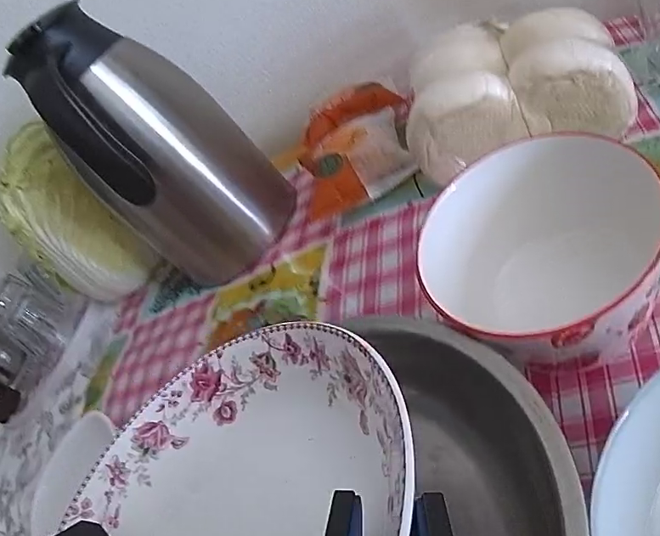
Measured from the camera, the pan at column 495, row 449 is 0.168 metres away.
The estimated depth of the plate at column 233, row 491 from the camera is 0.195 metres.
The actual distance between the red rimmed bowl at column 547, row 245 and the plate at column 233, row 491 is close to 0.196 metres.
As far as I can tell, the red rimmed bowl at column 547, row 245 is 0.258 metres from the camera.
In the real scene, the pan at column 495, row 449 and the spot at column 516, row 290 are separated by 0.108 metres, point to point.
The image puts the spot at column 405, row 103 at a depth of 0.424 metres.
